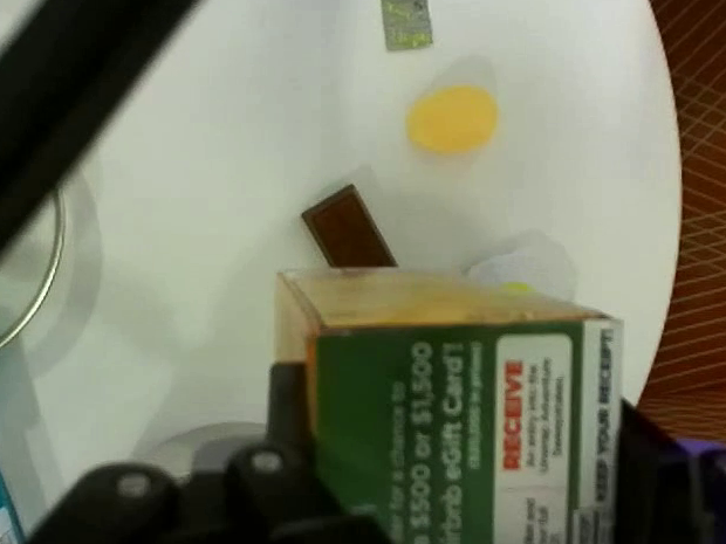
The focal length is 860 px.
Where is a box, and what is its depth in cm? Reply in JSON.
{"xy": [465, 399], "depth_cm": 13.5}
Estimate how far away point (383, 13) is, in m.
0.455
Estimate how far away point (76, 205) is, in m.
0.465
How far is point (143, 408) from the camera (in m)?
0.494
